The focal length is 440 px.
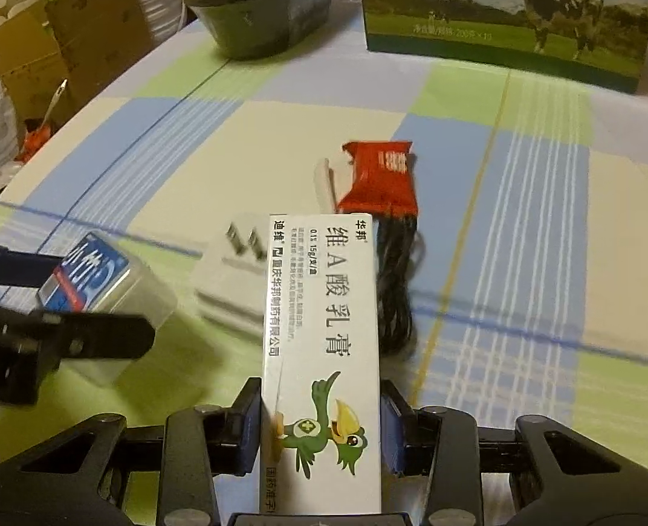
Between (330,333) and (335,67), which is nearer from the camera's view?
(330,333)

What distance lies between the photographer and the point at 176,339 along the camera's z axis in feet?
0.76

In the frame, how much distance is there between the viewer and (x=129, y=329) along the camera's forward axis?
160 millimetres

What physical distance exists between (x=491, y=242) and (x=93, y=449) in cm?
22.6

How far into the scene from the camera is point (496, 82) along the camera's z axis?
358mm

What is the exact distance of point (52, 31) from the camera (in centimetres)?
81.0

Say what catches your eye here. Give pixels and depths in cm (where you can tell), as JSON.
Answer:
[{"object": "white ointment carton", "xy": [321, 348], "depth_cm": 13.2}, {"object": "red sachet", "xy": [381, 173], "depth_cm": 26.5}, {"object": "coiled black cable", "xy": [396, 281]}, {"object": "white charger plug", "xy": [236, 275], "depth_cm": 21.8}]

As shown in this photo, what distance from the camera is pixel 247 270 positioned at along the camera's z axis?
0.715 ft

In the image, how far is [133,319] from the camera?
16.2 centimetres

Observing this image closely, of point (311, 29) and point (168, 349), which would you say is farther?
point (311, 29)

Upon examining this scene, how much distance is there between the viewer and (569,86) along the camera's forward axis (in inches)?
13.71

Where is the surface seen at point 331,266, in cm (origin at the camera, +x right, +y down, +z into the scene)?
(0.2, 0.1, 14.3)

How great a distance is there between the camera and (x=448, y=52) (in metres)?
0.39

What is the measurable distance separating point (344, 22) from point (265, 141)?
255 millimetres

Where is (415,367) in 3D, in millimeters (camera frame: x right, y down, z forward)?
(43, 48, 203)

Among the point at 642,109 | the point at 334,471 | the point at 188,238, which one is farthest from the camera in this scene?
the point at 642,109

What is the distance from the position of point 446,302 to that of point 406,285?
0.02 metres

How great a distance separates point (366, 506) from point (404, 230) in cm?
15.9
